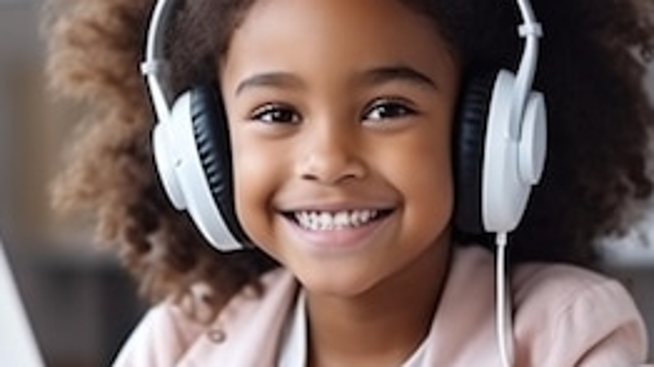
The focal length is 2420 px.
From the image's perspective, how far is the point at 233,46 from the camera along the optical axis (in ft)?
4.33

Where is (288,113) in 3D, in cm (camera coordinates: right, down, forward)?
(-2, -4, 129)

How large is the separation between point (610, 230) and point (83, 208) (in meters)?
0.33

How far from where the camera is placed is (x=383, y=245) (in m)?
1.27

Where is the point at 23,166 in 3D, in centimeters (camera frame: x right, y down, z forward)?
(-41, -2, 324)

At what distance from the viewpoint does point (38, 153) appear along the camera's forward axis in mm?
3236

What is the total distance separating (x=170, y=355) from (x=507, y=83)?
0.31 m

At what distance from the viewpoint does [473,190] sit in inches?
49.7

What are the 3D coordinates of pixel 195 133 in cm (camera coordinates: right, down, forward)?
(-7, -3, 130)

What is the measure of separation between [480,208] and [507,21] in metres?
0.12

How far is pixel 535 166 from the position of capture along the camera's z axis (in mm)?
1244

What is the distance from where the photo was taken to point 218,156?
4.28 feet

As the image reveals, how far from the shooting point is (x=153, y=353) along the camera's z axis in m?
1.44

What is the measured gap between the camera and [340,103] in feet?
4.13

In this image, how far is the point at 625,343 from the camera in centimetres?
128

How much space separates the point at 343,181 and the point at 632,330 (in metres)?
0.18

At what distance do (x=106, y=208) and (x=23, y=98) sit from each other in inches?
69.9

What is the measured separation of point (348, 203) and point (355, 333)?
0.44 ft
